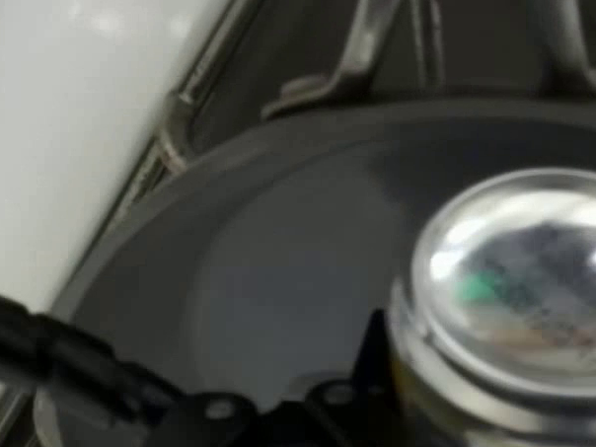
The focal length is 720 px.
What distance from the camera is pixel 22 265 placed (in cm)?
26.4

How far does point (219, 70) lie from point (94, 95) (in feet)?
0.13

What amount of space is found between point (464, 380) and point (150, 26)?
14.4 centimetres

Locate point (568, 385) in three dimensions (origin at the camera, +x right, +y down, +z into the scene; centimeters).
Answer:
(4.3, 2.6, 11.0)

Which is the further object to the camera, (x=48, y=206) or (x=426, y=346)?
(x=48, y=206)

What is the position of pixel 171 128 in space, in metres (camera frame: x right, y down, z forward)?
(-0.035, -0.026, 0.210)

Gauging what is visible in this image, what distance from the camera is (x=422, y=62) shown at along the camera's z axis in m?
0.20

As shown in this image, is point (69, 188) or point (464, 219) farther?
point (69, 188)

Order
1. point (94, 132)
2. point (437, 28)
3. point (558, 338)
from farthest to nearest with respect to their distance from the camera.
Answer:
1. point (94, 132)
2. point (437, 28)
3. point (558, 338)

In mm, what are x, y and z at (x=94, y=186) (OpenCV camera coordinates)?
(-64, -11, 243)

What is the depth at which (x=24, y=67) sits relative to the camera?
224 mm

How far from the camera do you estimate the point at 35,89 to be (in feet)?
0.75

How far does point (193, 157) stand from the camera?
0.21m

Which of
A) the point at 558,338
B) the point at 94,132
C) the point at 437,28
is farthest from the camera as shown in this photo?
the point at 94,132

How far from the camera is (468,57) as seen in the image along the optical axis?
0.20m

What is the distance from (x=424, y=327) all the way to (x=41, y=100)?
0.508 feet

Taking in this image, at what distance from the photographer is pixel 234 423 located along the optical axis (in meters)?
0.11

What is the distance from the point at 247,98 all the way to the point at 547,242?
4.69 inches

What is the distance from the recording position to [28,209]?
0.25m

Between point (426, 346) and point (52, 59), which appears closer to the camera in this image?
point (426, 346)

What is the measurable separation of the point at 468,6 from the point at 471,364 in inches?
4.57

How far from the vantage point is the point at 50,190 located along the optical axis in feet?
0.81

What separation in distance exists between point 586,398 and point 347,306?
0.09 m
